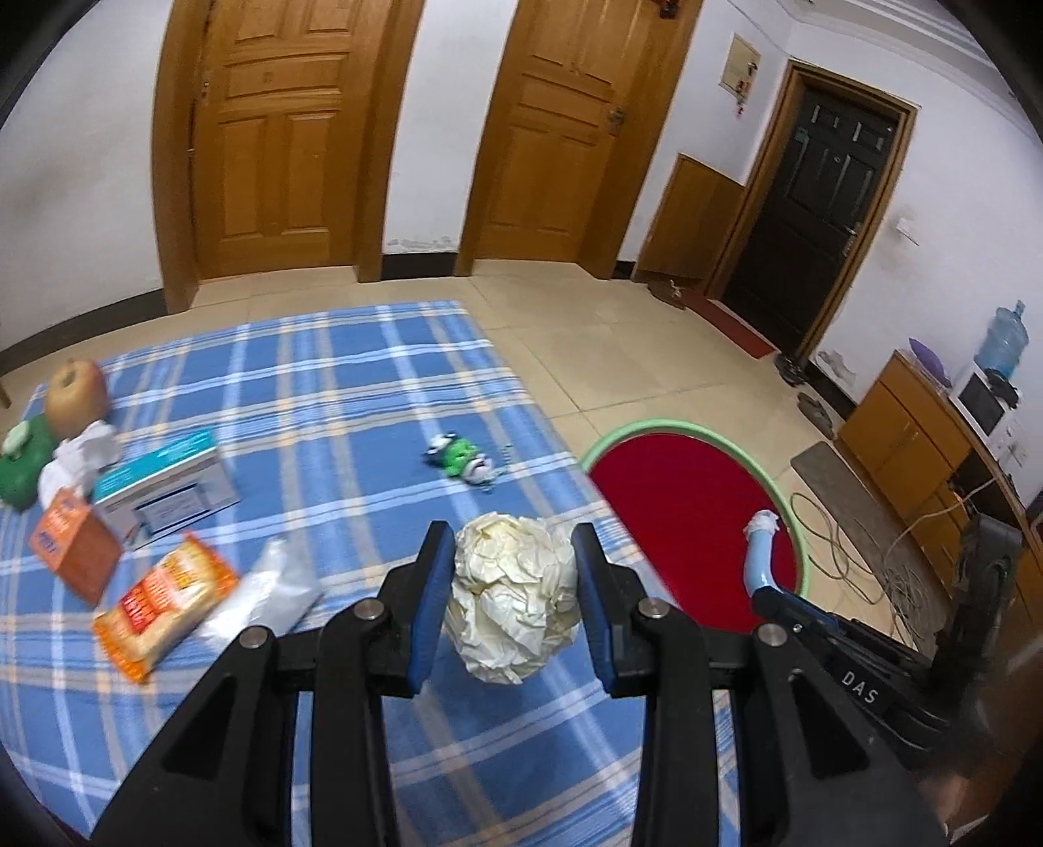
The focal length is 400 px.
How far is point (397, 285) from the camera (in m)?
1.608
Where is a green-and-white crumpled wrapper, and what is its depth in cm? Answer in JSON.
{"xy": [463, 456], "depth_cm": 25.4}
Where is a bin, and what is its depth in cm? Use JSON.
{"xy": [690, 514], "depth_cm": 43.7}
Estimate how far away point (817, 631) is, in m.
0.133
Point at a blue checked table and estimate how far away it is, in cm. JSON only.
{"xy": [325, 404], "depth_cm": 27.8}
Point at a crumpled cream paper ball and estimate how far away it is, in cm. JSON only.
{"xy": [514, 602], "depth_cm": 9.9}
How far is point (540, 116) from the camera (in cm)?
150.5
